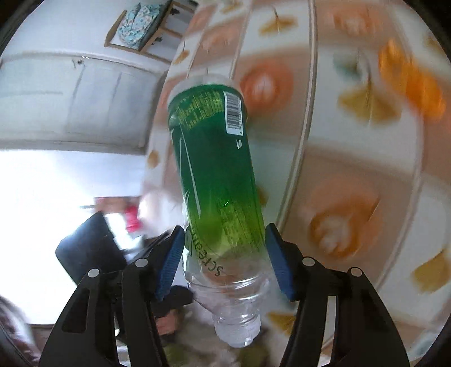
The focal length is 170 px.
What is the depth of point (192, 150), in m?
0.10
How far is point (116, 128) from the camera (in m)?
1.36
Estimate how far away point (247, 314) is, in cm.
9.7
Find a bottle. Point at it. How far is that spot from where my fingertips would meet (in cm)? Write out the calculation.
Where the fingertips would meet: pixel (225, 235), depth ~ 12.9 cm
Bottle: pixel (226, 263), depth ~ 9.5 cm
Forward = object depth - fingertip depth = 9.5 - 12.9 = -3.4 cm
Right of the fingertips ~ 0.0 cm
Down from the fingertips ~ 0.8 cm
Distance = sqrt(forward**2 + right**2 + down**2) = sqrt((-3.4)**2 + 0.0**2 + 0.8**2) = 3.5 cm
